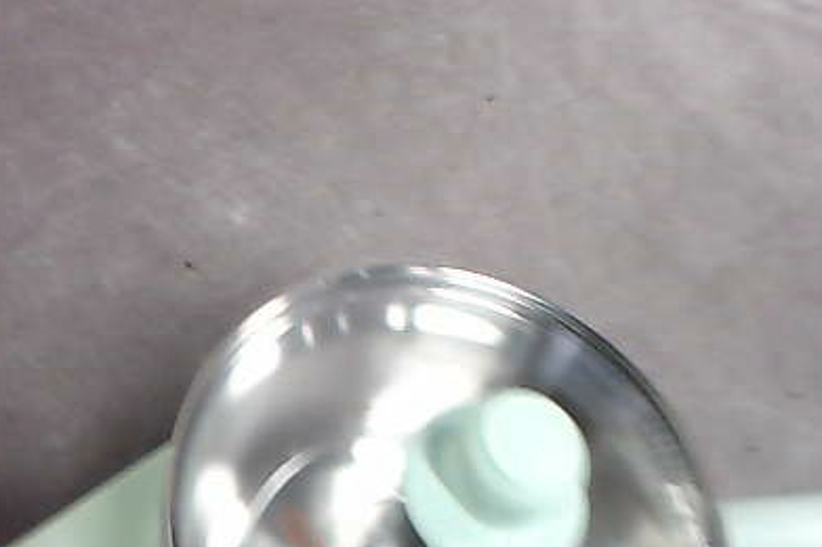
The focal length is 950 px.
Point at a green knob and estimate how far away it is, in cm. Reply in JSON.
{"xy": [497, 484], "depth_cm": 22.3}
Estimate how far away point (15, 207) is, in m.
0.421
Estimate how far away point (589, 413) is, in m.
0.300
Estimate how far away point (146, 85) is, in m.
0.480
